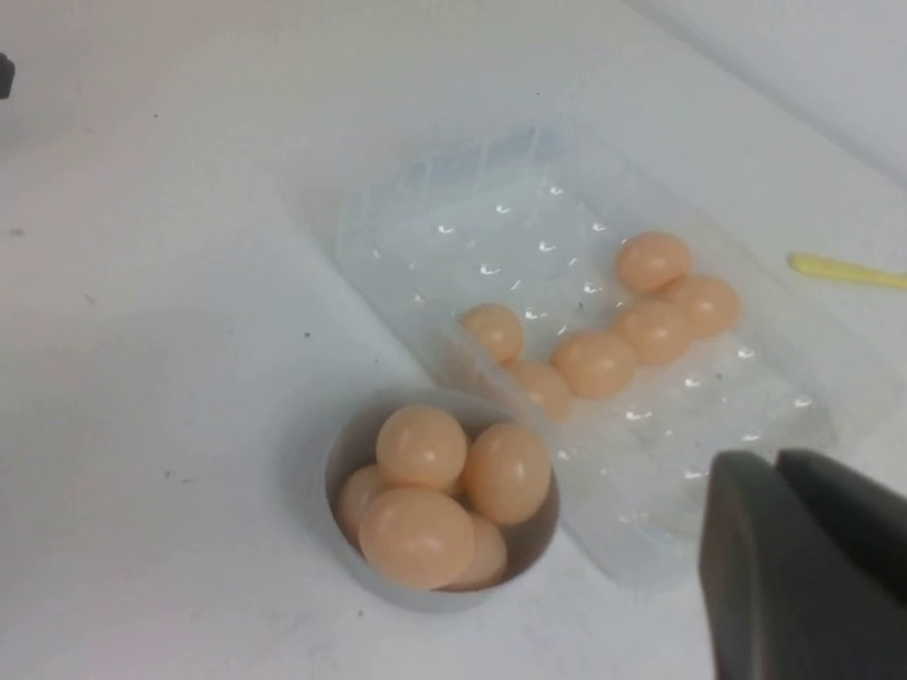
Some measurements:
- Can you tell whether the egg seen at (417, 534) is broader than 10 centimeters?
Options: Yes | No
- No
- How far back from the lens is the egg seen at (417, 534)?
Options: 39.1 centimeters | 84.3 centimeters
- 39.1 centimeters
